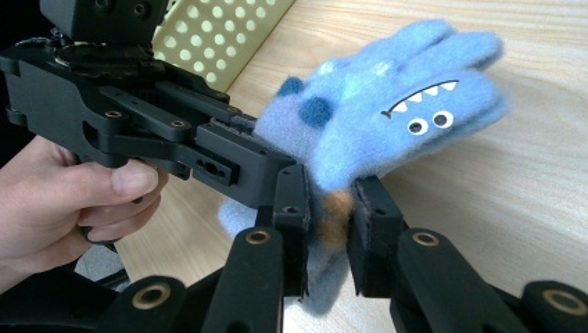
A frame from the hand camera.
Give me the range from the camera to the surface at x=376, y=110. Use centimetres. A rough figure will do. Leave out the unit. -> 10
Give me the range from the camera to the surface at x=85, y=25. Use centimetres. A rough figure will do. Leave out the unit. -> 14
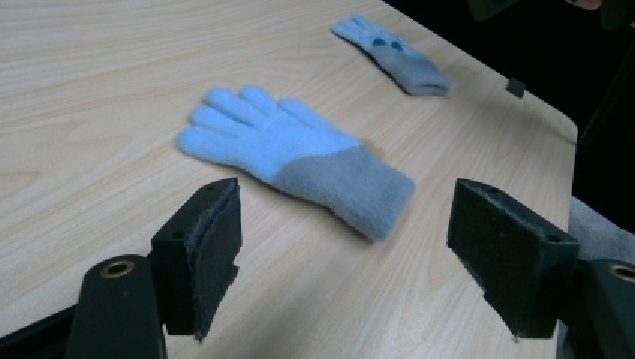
Give me the range from the camera to the surface at x=363, y=165. Use centimetres. A rough figure will do. Leave out the unit. -> 19
Give me the range from the camera to the surface at x=457, y=156. Use centimetres. A rough figure will do. Leave out the unit. -> 26
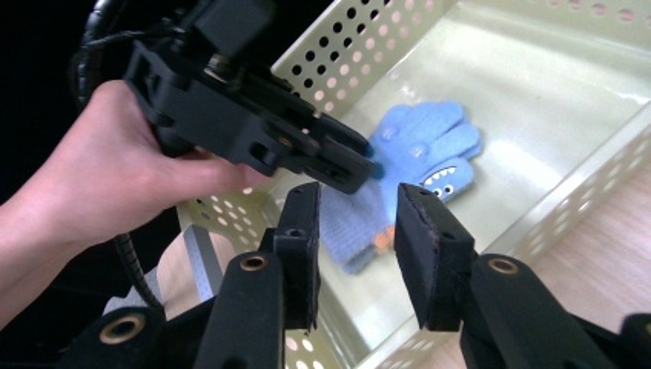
Give me the range from the camera to the surface at x=465, y=240. Use centimetres. A rough figure will do. Leave out the unit. -> 7
Give me the range from the camera to the surface at x=260, y=206. Use centimetres. A rough figure will do. Leave out the unit. -> 31
